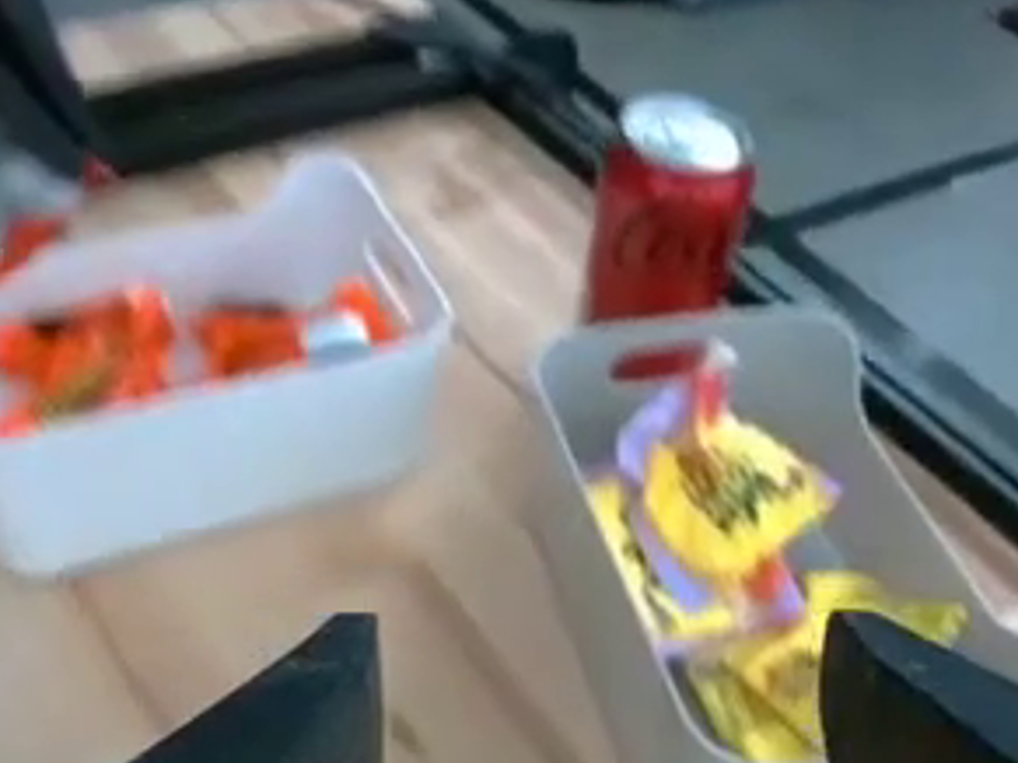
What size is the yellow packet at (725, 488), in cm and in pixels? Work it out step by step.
Physical span ≈ 5.4 cm
Endpoints: (683, 437), (777, 550)
Span in pixels = sqrt((777 - 683)^2 + (550 - 437)^2) = 147 px
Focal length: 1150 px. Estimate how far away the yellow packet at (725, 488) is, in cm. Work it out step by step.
Distance = focal length * physical span / span in pixels = 1150 * 5.4 / 147 = 42.2 cm
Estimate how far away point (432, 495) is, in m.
0.484
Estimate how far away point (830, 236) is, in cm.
223.4
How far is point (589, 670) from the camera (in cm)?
42.5
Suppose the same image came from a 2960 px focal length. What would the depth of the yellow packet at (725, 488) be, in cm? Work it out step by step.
Distance = focal length * physical span / span in pixels = 2960 * 5.4 / 147 = 108.7 cm
